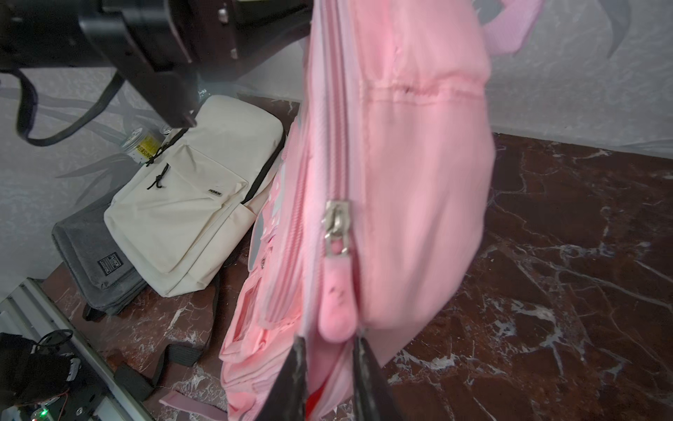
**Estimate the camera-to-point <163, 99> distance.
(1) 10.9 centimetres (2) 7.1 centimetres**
(1) 10.9 centimetres

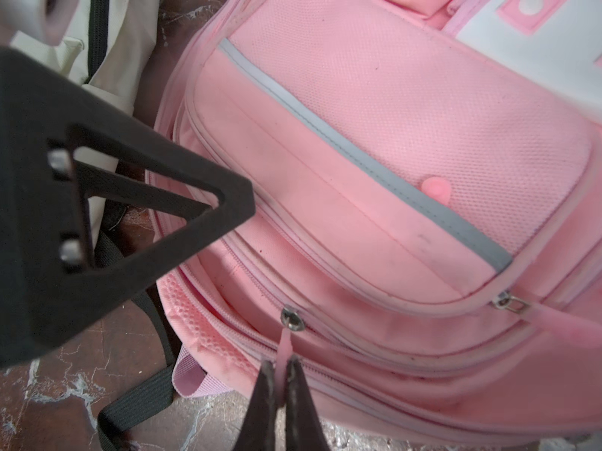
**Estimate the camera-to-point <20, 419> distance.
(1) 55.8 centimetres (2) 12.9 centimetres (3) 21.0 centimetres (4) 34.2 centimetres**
(3) 21.0 centimetres

